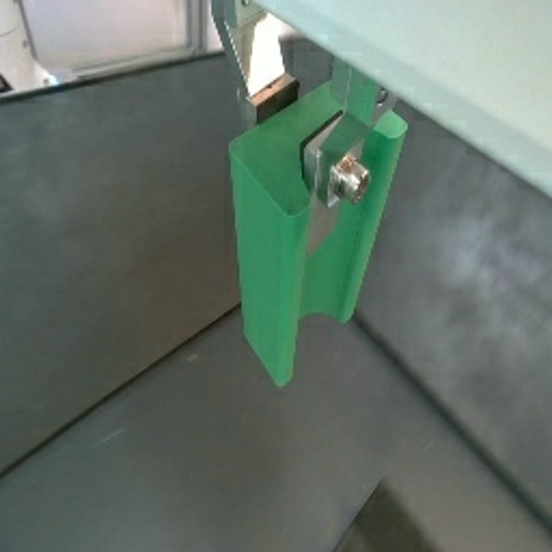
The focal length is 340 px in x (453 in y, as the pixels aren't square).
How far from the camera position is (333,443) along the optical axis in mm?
334

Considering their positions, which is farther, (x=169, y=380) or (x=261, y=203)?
(x=169, y=380)

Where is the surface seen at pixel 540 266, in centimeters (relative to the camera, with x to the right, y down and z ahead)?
(27.9, -0.9, 34.5)

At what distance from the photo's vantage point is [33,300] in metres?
0.28

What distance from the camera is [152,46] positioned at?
2.598 feet

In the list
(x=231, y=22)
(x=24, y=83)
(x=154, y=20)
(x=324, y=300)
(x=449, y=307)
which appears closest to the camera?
(x=231, y=22)

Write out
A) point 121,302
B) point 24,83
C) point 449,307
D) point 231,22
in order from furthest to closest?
point 24,83 > point 449,307 > point 121,302 > point 231,22

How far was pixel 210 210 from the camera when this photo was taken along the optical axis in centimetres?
37.8

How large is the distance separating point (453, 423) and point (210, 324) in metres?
0.28

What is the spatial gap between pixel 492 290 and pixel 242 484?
29.9 cm

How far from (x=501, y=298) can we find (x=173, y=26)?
80.5 cm

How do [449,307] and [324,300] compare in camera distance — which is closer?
[324,300]

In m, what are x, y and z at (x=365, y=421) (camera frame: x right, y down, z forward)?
(0.100, 0.112, 0.351)

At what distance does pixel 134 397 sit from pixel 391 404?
268 mm

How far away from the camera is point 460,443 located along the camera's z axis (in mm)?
352

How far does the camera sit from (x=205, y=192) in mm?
375

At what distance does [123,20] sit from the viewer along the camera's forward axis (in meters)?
0.72

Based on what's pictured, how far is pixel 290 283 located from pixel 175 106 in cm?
28.3

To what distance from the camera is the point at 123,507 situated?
0.28 meters

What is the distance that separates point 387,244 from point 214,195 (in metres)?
0.21

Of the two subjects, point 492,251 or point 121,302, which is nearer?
point 121,302

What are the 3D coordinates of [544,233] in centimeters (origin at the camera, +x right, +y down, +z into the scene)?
(28.6, -3.5, 34.8)

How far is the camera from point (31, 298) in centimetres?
28.4
